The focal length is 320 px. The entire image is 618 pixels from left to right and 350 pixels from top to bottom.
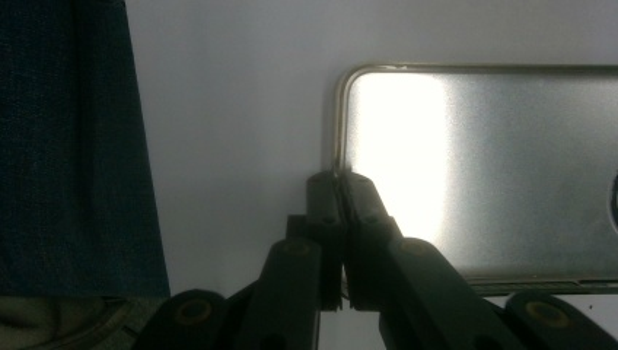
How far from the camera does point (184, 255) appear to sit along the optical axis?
114 millimetres

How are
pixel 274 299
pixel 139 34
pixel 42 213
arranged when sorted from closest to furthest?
pixel 274 299 → pixel 139 34 → pixel 42 213

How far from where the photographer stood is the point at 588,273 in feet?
0.350

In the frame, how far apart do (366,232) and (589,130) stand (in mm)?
97

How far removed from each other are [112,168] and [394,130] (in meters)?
0.122

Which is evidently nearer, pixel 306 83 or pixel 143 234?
pixel 306 83

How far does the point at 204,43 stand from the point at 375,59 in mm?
53

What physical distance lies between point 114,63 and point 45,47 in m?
0.025

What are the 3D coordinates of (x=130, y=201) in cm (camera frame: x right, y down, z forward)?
(-8.0, 1.2, 14.2)

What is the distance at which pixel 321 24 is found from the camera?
96 mm

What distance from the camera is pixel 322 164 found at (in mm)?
108

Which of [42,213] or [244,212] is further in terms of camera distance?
[42,213]

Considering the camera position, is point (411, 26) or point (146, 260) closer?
point (411, 26)

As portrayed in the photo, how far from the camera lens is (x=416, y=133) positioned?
0.107 m

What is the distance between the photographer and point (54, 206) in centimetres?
13.8

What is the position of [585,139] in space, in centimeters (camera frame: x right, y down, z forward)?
(9.8, -1.3, 11.1)

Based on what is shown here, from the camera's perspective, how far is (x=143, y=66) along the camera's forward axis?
9.6 cm

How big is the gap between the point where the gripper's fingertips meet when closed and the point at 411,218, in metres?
0.028

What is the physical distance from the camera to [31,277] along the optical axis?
14.8cm

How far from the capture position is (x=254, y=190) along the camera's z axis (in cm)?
11.0

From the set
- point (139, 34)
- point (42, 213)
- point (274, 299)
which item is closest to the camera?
point (274, 299)

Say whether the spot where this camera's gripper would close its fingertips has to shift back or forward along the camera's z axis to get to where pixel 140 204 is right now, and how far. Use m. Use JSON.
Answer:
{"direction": "forward", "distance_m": 0.030}

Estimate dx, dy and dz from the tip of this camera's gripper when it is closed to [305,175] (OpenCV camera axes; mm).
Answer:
(-10, -8, -3)

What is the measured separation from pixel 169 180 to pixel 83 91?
75mm

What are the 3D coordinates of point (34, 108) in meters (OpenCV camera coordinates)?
(-0.114, -0.028, 0.131)

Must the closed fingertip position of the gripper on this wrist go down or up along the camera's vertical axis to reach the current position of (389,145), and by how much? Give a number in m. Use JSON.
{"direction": "up", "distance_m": 0.019}

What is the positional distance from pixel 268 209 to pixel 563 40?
0.369 ft
